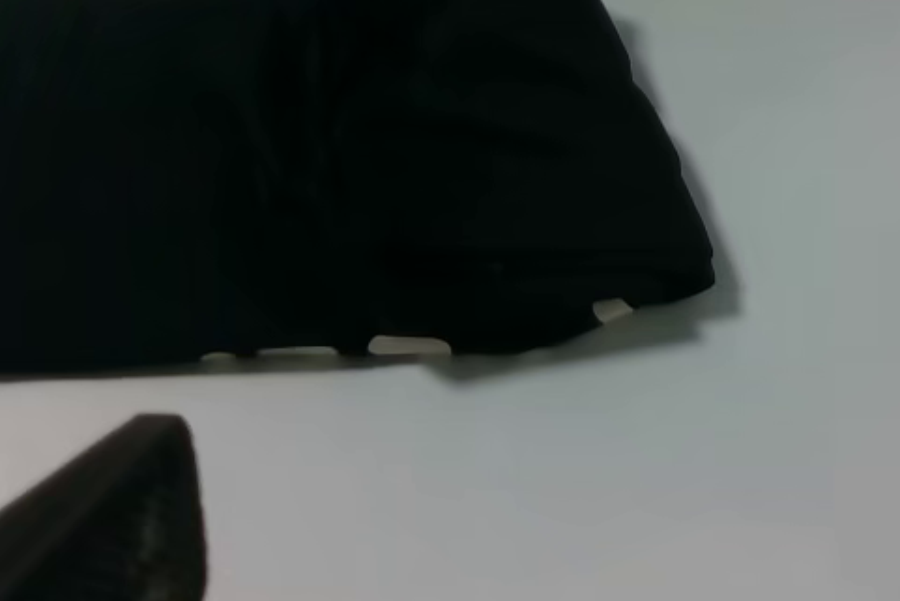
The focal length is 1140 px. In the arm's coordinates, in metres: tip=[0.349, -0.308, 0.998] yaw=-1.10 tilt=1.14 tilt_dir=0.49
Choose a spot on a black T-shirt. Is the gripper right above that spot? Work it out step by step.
Black T-shirt: at (332, 161)
Spot straight below the gripper: below the picture
Offset right in the picture: about -0.111 m
Offset up in the picture: about 0.278 m
Picture right, in the arm's axes = (cos(yaw), sin(yaw)) = (cos(-1.10), sin(-1.10)) = (0.454, -0.891)
Picture up, in the arm's axes = (-sin(yaw), cos(yaw)) = (0.891, 0.454)
Move = offset right * picture right + offset up * picture up = -0.111 * (0.454, -0.891) + 0.278 * (0.891, 0.454) = (0.197, 0.225) m
New position = tip + move = (0.349, -0.308) + (0.197, 0.225) = (0.546, -0.083) m
Length of the move = sqrt(0.197^2 + 0.225^2) = 0.299 m
Lined up (within 0.02 m)? 0.299 >= 0.02, so no
